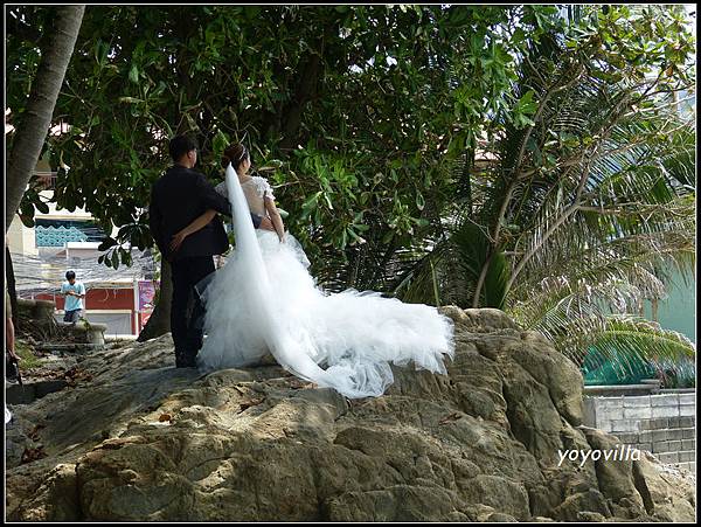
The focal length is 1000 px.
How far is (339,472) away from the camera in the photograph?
5.08m

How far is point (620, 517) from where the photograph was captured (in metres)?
5.50

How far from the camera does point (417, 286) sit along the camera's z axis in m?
13.0

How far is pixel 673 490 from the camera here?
19.7 feet

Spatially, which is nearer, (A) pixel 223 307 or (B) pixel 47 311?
(A) pixel 223 307

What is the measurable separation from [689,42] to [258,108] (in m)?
5.00

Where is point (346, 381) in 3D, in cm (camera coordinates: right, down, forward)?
(-3, 74, 629)

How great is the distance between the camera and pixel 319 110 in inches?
450

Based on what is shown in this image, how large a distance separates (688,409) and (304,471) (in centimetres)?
962

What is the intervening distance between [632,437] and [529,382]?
676cm

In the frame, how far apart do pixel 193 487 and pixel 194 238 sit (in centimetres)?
257

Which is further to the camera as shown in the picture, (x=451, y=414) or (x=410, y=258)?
(x=410, y=258)

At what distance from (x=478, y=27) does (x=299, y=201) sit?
2.45 meters

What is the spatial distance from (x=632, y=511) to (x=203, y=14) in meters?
5.98

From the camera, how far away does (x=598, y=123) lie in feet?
42.9

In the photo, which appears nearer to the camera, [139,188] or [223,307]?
[223,307]

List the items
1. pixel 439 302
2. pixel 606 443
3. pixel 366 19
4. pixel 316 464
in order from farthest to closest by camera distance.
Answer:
1. pixel 439 302
2. pixel 366 19
3. pixel 606 443
4. pixel 316 464

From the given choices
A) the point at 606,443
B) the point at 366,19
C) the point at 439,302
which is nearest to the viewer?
the point at 606,443

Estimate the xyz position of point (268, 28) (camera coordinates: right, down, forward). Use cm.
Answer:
(-80, -227, 964)

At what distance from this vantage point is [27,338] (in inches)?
502

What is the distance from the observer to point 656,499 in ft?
19.3

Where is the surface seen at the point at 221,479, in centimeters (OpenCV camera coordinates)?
(-64, 107, 492)

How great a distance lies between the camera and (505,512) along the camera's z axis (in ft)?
17.5
